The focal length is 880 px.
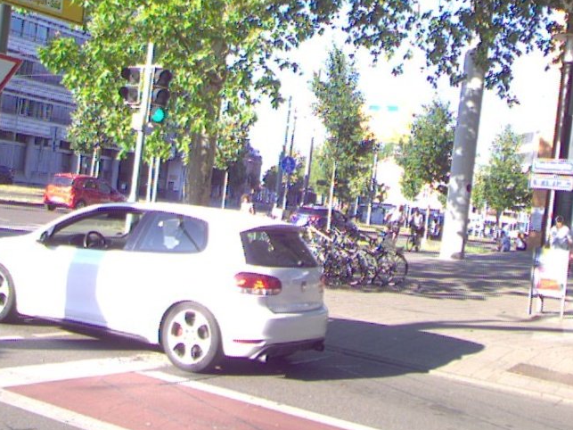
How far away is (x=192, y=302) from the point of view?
7.96 meters

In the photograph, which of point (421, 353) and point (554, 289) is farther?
point (554, 289)

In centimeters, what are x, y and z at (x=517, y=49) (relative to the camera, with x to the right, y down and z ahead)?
(589, -408, 2275)

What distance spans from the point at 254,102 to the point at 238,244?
928 centimetres

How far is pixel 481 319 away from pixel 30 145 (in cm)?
6977

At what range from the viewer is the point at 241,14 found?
15017 millimetres

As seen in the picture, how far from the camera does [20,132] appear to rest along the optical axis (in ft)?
253

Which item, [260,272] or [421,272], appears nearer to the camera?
[260,272]

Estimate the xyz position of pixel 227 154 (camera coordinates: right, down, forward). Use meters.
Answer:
(-3.36, -3.30, 49.75)

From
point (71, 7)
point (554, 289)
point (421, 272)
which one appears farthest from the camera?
point (421, 272)

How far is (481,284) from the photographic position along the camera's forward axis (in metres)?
22.8

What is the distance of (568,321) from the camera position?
16741 millimetres

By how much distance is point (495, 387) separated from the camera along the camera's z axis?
9.27 m

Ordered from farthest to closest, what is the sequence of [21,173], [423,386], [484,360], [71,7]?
[21,173]
[71,7]
[484,360]
[423,386]

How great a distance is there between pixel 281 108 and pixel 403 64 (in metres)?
2.86

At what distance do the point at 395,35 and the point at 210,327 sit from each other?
37.4ft

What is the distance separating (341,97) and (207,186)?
2179 centimetres

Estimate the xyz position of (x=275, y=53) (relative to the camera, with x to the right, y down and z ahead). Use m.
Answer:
(-0.22, -2.86, 16.19)

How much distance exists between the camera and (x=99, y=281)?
27.8 feet

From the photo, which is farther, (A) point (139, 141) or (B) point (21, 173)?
(B) point (21, 173)

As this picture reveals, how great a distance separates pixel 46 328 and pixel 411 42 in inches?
429

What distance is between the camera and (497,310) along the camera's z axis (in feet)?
56.7

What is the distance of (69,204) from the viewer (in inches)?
1267
